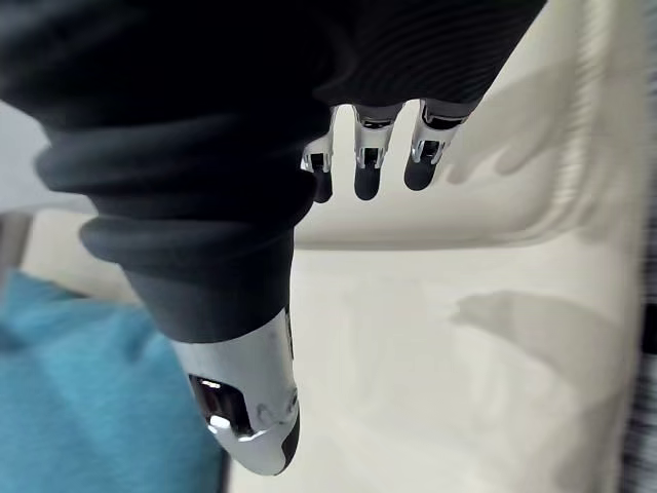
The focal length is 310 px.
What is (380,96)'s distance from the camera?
0.241ft

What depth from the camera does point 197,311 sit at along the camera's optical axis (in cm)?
6.5

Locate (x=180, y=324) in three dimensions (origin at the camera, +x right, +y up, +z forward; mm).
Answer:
(-31, -14, 67)

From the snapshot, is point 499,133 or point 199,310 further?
point 499,133

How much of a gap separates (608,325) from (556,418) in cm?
5.6

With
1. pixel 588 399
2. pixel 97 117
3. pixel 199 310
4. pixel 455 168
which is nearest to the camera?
pixel 97 117

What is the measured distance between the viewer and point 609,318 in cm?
15.7

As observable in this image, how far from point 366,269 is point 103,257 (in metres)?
0.218

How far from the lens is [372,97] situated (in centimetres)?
7.3

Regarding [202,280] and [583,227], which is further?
[583,227]

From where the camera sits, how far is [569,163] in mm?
174

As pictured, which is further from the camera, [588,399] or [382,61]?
[588,399]

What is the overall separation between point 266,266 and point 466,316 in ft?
0.584

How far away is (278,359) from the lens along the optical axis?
79 mm

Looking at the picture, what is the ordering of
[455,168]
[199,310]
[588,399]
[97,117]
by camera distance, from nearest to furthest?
[97,117] → [199,310] → [588,399] → [455,168]

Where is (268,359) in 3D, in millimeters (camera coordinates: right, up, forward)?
(-13, -25, 77)

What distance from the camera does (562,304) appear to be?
17.0 centimetres

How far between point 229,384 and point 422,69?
0.084m

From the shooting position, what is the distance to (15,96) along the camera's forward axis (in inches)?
1.68

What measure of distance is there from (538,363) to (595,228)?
7.9 centimetres

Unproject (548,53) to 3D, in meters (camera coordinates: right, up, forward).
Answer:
(0.131, 0.117, 0.175)

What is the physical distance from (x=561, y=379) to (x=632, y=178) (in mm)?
113

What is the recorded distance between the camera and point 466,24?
0.057 meters
